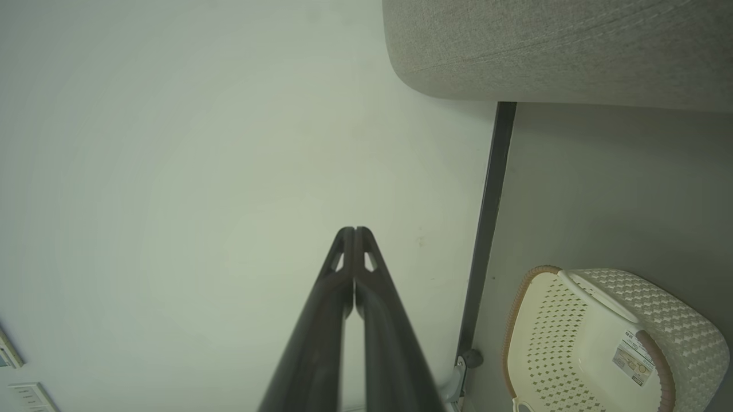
<question>Please report the distance between the lens and pixel 465,132.</question>
<answer>Roughly 644 millimetres.</answer>
<question>Check whether the distance from the camera to pixel 651,88 exceeds 70 millimetres.</question>
<answer>Yes</answer>
<question>Would you say pixel 669,359 or pixel 182,98 is farther from the camera?</question>
<answer>The farther one is pixel 182,98.</answer>
<question>Looking at this photo, what's the depth of pixel 661,302?</question>
<answer>Somewhere near 351 millimetres.</answer>
<question>Judging from the image, how far is pixel 584,232 from pixel 558,236?</question>
<answer>The distance is about 62 millimetres.</answer>
<question>Give me the range from the camera to pixel 584,232.</question>
<answer>Around 505 millimetres.</answer>
<question>If I drew a straight line from pixel 669,359 to pixel 661,302, how long would it be?</question>
<answer>roughly 107 millimetres</answer>
